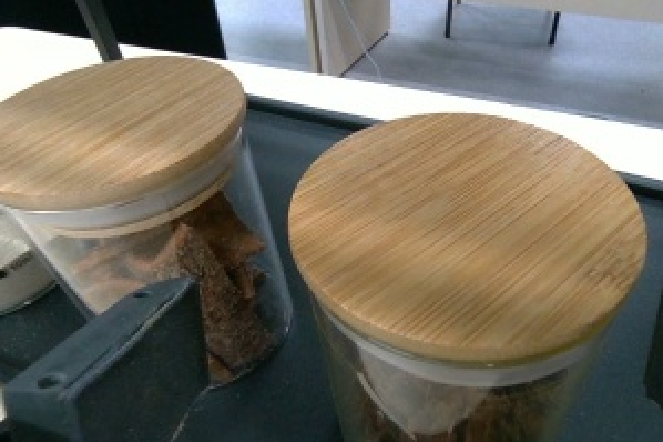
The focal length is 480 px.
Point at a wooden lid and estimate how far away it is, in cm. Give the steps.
Position in the image: (468, 232)
Endpoints: (292, 209), (642, 267)
Span in the image = √((642 - 292)² + (267 - 209)²) = 355 px
Actual span ≈ 6.4 cm
Distance = focal length × actual span / span in the image = 480 × 6.4 / 355 = 8.7 cm
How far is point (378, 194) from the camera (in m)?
0.097
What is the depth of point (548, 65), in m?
1.809
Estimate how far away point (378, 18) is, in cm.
187.1
